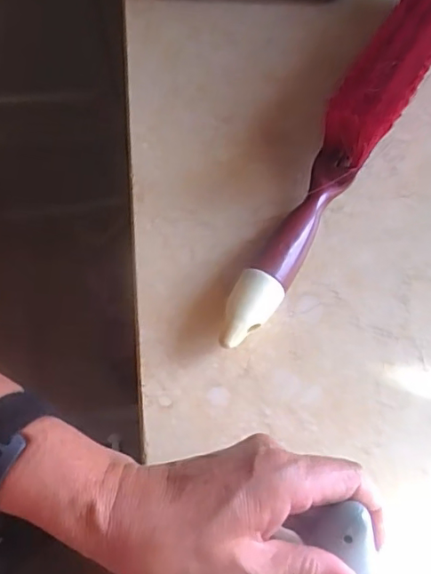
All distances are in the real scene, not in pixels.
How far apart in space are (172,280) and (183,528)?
0.18 metres

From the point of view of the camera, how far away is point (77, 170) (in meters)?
1.19

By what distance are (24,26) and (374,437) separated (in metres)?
0.81

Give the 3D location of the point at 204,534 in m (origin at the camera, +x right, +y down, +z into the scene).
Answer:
(-0.005, 0.109, 0.242)

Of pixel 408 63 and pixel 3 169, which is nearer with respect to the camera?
pixel 408 63

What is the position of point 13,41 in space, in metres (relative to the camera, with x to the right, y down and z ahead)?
(-0.318, -0.388, 0.872)

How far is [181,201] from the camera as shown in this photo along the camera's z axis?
0.40 metres

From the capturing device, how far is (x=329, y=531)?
0.26 m

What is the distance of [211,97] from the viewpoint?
44.3 centimetres

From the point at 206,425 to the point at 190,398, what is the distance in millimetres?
20

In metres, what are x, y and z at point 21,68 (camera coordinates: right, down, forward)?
(-0.325, -0.367, 0.927)

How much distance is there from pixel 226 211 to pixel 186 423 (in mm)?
157

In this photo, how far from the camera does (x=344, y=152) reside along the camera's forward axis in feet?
1.27

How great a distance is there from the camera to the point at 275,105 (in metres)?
0.44

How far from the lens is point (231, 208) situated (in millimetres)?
408

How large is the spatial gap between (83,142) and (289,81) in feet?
2.52

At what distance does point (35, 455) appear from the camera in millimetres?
254

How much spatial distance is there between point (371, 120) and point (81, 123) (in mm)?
848

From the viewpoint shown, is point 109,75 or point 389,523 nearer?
point 389,523

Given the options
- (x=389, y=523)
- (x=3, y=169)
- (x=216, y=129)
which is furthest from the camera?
(x=3, y=169)

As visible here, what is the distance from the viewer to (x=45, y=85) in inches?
38.32

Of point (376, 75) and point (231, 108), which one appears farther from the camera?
point (231, 108)

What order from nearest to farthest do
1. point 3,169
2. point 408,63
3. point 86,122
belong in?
point 408,63
point 86,122
point 3,169
